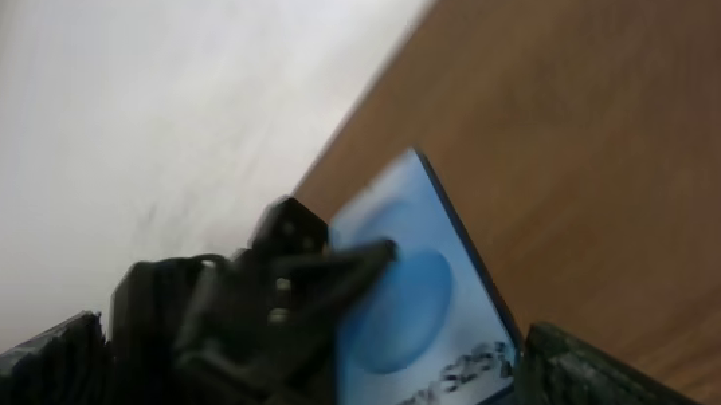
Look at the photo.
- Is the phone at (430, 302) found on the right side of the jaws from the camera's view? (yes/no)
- yes
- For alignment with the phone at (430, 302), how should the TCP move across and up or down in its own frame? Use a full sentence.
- The sideways and vertical offset from the gripper's axis to the phone at (430, 302) is 1.7 in to the right and 1.7 in down.
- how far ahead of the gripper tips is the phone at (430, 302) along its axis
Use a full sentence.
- Along the gripper's pointing direction, the phone at (430, 302) lies ahead of the fingertips by 2.5 in.
